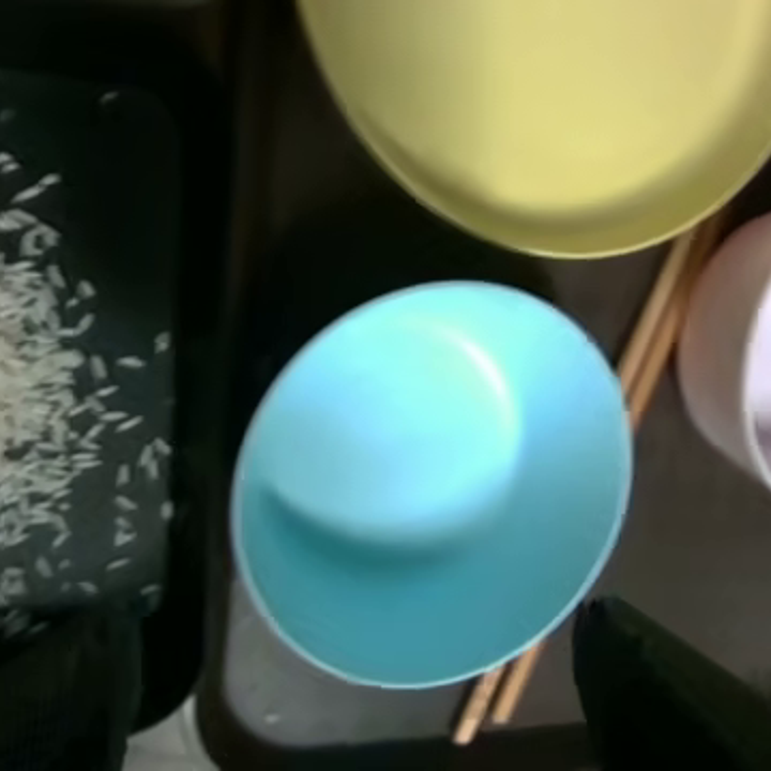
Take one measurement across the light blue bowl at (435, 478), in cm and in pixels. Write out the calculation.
Real size ≈ 12.1 cm
Opposite edges: (280, 636), (583, 333)
Size in the image = √((583 - 280)² + (636 - 333)²) = 429 px
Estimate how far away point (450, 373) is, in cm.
23.6
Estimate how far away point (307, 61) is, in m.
0.205
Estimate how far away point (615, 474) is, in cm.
21.2
